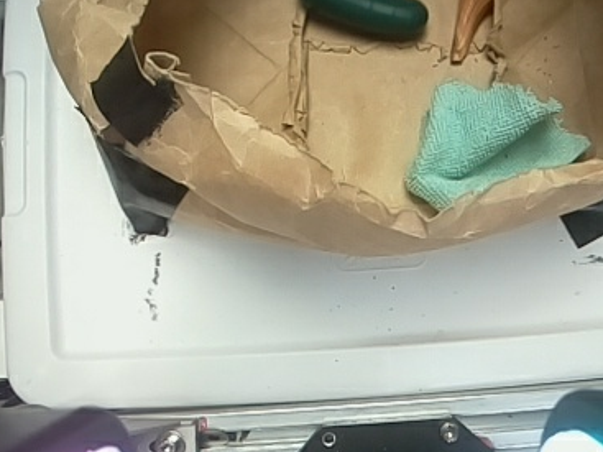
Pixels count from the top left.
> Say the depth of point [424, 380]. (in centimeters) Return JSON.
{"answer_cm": 28.3}
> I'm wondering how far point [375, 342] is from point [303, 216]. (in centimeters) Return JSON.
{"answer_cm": 13.3}
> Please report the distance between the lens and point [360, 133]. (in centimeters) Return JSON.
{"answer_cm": 30.1}
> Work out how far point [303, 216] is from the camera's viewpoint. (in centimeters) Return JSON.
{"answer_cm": 18.0}
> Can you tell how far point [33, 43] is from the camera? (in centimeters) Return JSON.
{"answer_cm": 32.6}
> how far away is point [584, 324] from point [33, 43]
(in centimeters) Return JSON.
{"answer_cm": 35.6}
